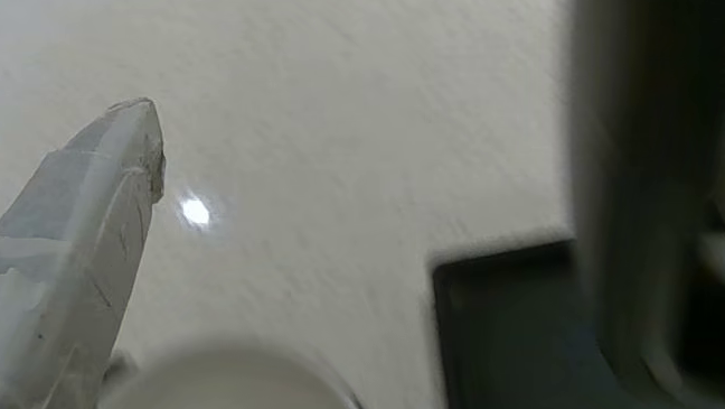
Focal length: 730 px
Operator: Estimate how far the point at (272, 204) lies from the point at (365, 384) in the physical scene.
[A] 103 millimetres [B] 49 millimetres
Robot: A
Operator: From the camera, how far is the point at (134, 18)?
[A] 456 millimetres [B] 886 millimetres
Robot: A
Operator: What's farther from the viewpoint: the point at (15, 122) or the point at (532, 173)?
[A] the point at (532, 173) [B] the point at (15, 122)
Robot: B
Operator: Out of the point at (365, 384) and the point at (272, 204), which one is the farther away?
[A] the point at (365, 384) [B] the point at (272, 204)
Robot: B
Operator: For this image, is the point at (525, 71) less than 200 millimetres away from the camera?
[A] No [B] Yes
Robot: A
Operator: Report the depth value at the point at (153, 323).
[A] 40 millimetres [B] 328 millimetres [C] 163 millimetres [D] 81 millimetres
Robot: B
